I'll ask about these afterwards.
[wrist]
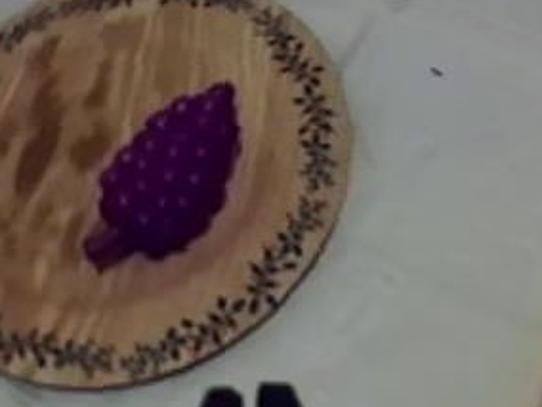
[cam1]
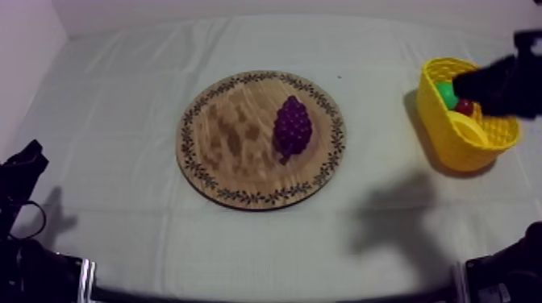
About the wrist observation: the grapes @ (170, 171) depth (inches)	15.9
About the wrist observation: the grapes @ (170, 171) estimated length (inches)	4.8
